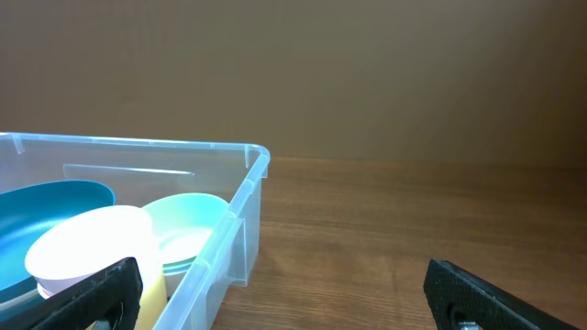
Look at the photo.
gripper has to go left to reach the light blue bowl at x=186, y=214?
yep
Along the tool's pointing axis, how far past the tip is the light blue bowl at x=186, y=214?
About 23.8 centimeters.
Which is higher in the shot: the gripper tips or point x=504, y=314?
The gripper tips.
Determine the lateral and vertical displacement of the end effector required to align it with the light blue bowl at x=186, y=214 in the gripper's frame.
13.1 centimeters to the left, then 13.9 centimeters down.
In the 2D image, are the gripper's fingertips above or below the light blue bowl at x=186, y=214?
Below.
